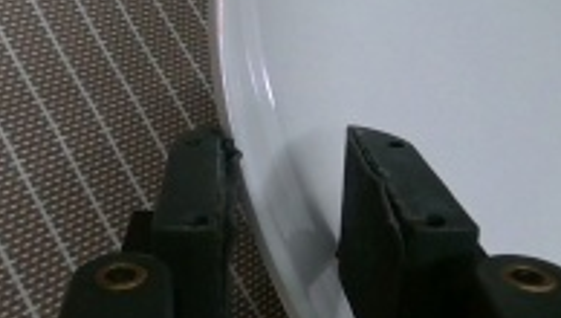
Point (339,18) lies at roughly 0.16 m from the camera.
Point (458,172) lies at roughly 0.17 m from the camera.
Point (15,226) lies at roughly 0.14 m from the camera.
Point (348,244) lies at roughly 0.10 m from the camera.
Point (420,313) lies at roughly 0.08 m from the camera.
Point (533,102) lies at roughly 0.19 m from the camera.
